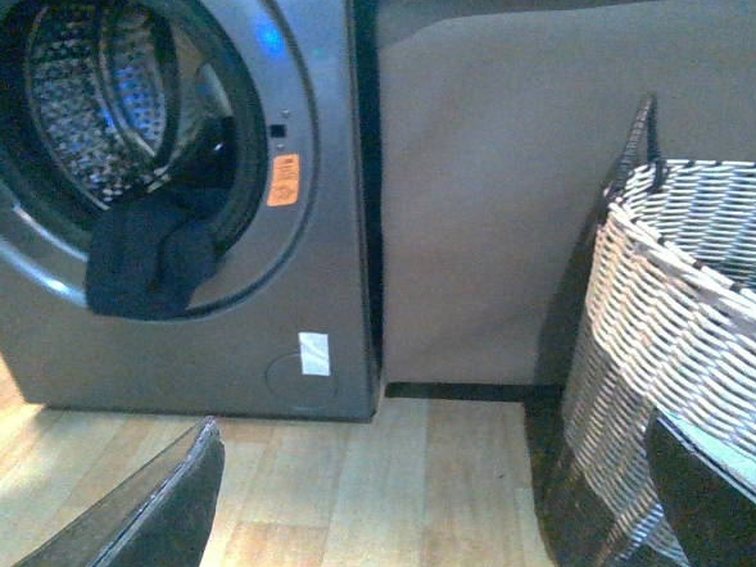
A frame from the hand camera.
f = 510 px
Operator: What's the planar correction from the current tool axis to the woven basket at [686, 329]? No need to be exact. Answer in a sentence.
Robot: The gripper should go 20 centimetres right and 12 centimetres down.
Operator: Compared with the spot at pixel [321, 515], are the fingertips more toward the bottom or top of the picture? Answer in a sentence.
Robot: The fingertips are nearer the top of the picture than the spot at pixel [321, 515].
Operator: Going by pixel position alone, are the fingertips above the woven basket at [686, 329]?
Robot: No.
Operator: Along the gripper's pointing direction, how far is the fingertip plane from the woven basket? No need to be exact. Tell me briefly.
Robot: Approximately 22 centimetres.
